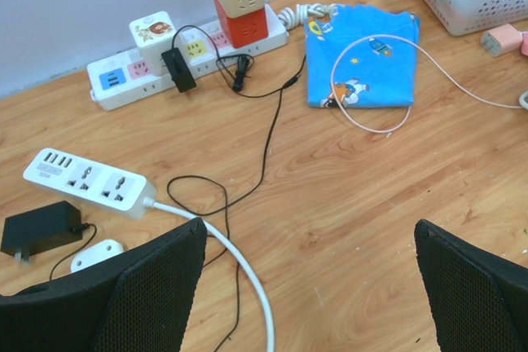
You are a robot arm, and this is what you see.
To measure how far the black power adapter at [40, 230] is from the gripper, holding the tape's zero end at the black power adapter, which way would the tape run as seen from the camera, right or left?
Answer: right
If one person said the black plug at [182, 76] is left of the black power adapter and another said the black power adapter is left of the black plug, which claim would be right, the second claim or the first claim?
Answer: the second claim
If the wrist turned the camera toward the white power strip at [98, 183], would it be turning right or left?
Answer: left
With sorted(objs, key=lambda o: o.x), would the black plug appear after or before a detection at the image's centre column?
Answer: before
